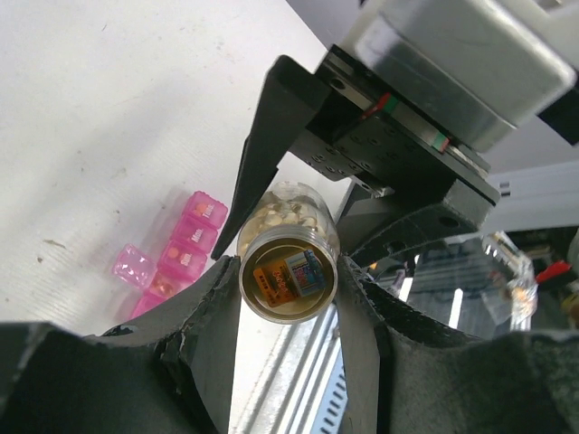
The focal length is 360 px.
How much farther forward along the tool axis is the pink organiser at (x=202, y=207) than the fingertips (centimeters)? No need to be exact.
approximately 15 centimeters

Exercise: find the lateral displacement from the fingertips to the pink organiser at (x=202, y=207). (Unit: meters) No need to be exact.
0.09 meters left

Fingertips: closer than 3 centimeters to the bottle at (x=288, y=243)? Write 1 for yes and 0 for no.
1

